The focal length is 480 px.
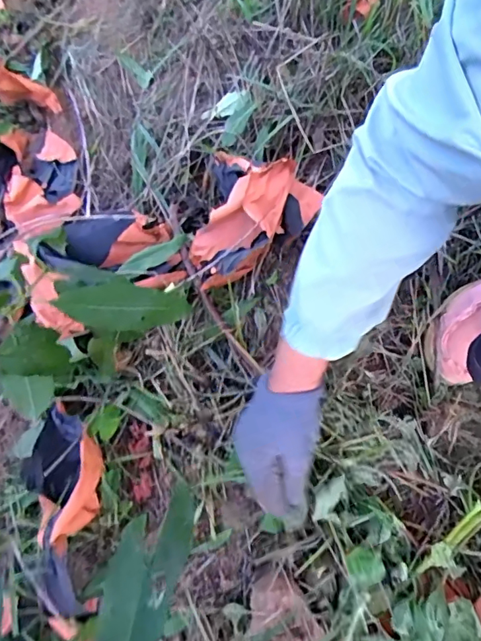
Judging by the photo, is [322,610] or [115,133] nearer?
[322,610]

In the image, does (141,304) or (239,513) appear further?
(239,513)

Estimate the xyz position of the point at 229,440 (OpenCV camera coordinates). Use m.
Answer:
(-0.007, 0.123, 0.531)

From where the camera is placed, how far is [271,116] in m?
0.566

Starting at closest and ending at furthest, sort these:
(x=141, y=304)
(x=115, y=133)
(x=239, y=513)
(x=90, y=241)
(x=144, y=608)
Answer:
1. (x=144, y=608)
2. (x=141, y=304)
3. (x=239, y=513)
4. (x=90, y=241)
5. (x=115, y=133)

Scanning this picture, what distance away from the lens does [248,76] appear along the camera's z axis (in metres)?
0.578

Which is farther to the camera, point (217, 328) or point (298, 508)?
point (217, 328)

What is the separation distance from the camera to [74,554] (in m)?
0.589

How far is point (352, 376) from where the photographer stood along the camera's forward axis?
51.3cm

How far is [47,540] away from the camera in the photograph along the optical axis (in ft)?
1.719

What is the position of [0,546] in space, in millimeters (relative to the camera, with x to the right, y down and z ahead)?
(-246, 232, 582)

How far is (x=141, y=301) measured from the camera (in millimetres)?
434

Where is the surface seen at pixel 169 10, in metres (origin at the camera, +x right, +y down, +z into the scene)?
(-0.108, -0.475, 0.707)

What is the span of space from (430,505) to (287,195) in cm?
35.2

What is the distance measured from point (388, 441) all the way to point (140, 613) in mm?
302

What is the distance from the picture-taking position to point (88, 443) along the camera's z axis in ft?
1.809

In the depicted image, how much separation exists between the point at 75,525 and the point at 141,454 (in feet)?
0.285

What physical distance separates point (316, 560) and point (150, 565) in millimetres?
246

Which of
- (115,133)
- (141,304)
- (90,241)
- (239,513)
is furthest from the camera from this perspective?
(115,133)

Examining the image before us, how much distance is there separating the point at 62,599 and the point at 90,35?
2.551ft

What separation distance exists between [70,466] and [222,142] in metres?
0.411

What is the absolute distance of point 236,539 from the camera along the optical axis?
516 mm

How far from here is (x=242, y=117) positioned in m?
0.558
